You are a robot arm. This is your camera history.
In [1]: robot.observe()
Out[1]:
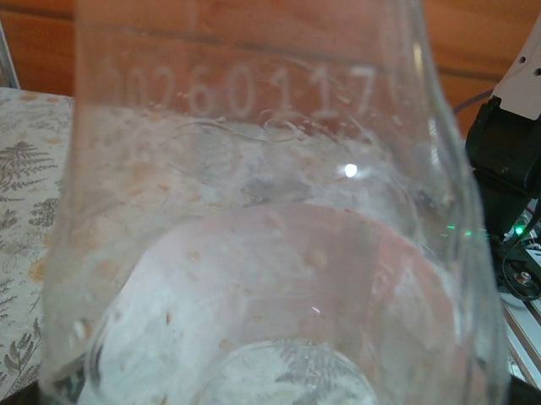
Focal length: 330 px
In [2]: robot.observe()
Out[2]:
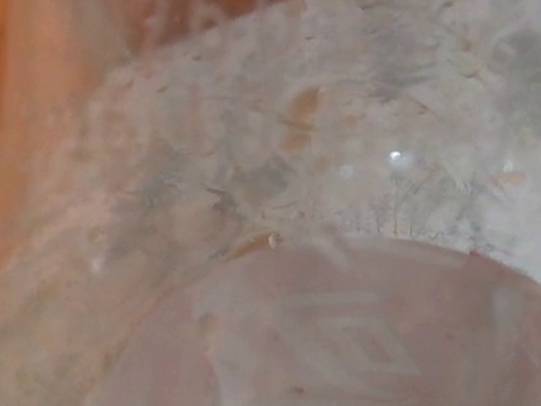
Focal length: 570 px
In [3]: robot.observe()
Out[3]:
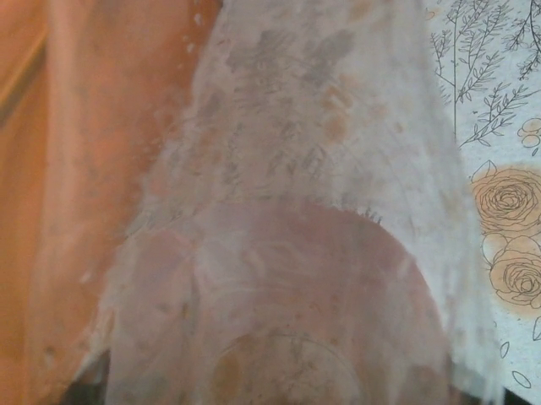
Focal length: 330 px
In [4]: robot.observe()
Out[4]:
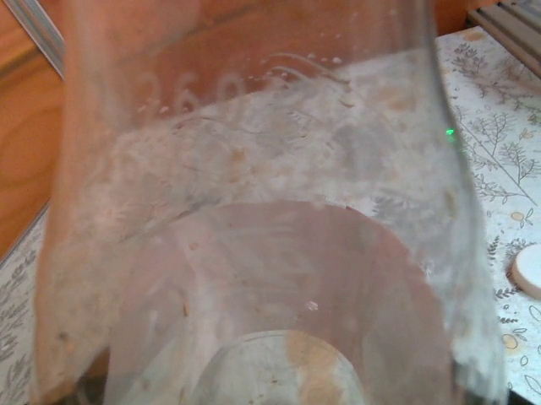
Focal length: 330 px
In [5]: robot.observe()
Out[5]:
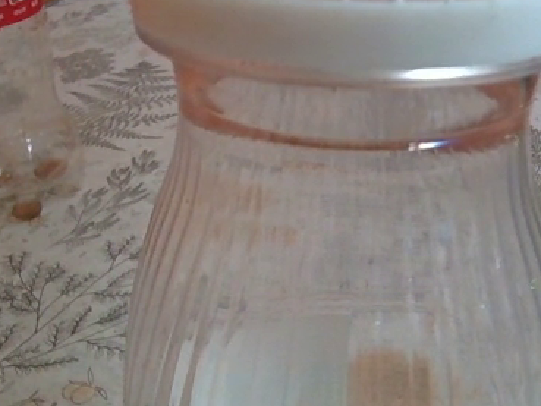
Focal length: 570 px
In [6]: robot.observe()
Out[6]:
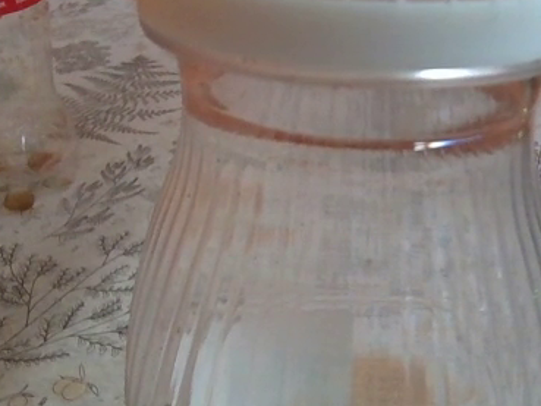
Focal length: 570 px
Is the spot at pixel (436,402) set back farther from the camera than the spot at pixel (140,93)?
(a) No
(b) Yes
(a)
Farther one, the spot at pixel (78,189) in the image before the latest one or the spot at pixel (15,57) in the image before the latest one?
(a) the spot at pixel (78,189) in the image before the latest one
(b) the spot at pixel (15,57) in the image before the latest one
(a)
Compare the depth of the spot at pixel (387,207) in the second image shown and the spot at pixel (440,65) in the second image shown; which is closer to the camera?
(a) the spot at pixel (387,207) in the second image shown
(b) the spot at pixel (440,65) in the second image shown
(a)
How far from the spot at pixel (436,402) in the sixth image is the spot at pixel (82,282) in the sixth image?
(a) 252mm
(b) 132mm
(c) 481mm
(a)
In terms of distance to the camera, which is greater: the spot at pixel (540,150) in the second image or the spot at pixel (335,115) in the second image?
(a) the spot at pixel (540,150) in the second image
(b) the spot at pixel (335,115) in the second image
(b)
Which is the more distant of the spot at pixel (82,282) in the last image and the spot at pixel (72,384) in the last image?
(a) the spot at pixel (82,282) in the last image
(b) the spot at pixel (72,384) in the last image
(a)
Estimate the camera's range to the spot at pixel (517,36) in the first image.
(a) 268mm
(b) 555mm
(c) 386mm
(b)
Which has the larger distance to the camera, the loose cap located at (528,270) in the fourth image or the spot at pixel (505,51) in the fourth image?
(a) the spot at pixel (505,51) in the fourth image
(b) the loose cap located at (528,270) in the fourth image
(a)
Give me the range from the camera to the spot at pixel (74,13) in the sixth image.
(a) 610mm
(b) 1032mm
(a)
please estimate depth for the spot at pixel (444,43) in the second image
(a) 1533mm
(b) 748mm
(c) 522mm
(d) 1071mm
(c)
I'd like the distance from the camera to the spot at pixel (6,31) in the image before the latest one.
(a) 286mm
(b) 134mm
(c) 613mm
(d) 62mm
(a)
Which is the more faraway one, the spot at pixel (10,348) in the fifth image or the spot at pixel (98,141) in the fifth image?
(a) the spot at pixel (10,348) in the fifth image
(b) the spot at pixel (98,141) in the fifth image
(b)
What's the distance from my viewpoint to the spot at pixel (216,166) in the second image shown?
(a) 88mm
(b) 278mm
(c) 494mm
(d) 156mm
(c)
